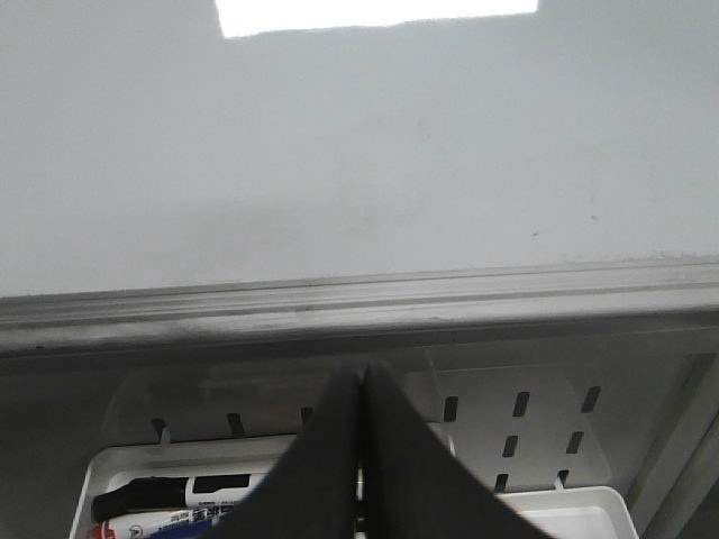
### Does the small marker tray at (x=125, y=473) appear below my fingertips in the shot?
yes

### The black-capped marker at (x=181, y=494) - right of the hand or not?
no

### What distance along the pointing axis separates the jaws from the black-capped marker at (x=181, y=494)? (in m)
0.132m

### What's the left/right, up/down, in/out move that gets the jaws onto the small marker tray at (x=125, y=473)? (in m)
left: 0.131m / down: 0.149m / forward: 0.149m

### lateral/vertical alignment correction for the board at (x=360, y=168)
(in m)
left: 0.001m / up: 0.030m

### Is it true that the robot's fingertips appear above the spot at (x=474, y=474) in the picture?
yes

